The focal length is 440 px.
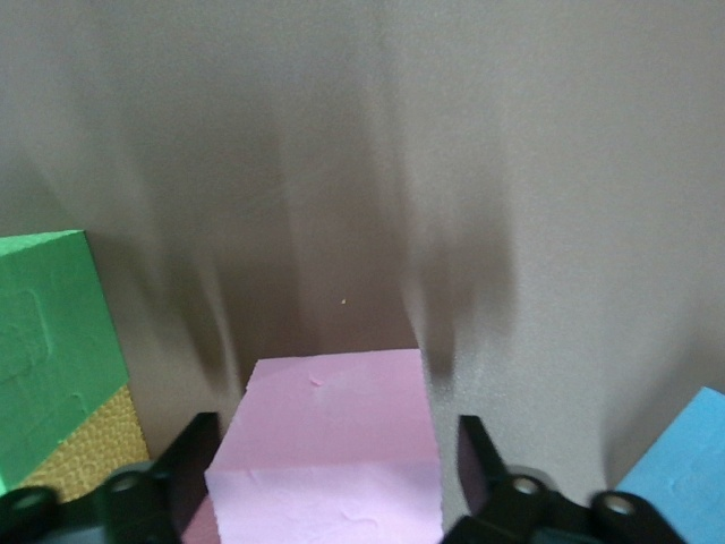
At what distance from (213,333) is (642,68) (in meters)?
0.167

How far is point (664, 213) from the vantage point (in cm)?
14.4

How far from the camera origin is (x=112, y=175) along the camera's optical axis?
148 mm

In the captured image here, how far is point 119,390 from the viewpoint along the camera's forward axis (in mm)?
169

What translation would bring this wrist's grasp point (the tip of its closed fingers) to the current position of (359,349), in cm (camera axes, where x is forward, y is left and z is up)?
(0.0, -0.8, 3.5)

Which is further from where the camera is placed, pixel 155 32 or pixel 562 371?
pixel 562 371

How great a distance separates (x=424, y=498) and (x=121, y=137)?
144 mm

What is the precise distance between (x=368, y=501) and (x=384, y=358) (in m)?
0.055

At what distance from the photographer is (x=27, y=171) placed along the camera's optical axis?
0.149m

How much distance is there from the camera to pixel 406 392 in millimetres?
137

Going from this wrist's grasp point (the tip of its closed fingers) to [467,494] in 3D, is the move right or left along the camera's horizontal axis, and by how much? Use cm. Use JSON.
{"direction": "right", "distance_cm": 4.2}

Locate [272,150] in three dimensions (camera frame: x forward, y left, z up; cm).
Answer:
(14.3, 3.0, 4.1)

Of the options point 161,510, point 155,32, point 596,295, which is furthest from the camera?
point 596,295

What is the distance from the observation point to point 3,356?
12.1 cm

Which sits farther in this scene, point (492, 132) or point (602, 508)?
point (492, 132)

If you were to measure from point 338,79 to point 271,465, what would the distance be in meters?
0.112

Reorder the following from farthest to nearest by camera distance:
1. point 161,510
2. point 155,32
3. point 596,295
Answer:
point 596,295 → point 155,32 → point 161,510

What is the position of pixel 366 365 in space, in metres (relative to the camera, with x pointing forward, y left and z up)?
(0.155, 0.000, -0.031)

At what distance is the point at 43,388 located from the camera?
133mm

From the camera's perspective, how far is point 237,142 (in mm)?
143

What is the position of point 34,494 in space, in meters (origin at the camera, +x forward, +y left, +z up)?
(0.101, 0.077, -0.050)

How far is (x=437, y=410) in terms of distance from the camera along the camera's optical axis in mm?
171

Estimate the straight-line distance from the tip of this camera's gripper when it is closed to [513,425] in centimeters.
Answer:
6.9

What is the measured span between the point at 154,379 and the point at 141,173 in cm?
8.0

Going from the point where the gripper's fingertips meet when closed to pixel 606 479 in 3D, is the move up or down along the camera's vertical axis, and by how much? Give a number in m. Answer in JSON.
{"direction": "down", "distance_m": 0.021}

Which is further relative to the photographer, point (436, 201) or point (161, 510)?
point (436, 201)

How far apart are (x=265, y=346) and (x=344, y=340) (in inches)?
1.19
